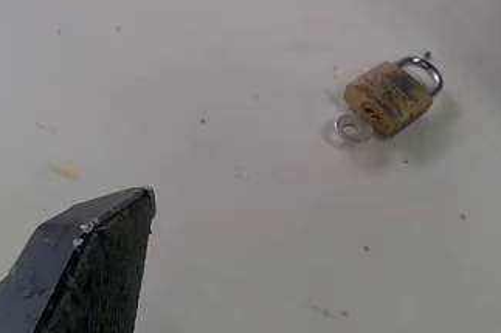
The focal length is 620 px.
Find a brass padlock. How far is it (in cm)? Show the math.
Location: (385, 98)
Edges: (370, 70), (404, 127)
Size in the image = √((404 - 370)² + (127 - 70)²) = 66 px
True size ≈ 2.3 cm
Distance from the camera = focal length × true size / size in the image = 620 × 2.3 / 66 = 21.6 cm
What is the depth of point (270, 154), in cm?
19.1
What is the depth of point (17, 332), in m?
0.061
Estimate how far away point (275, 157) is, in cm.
19.0
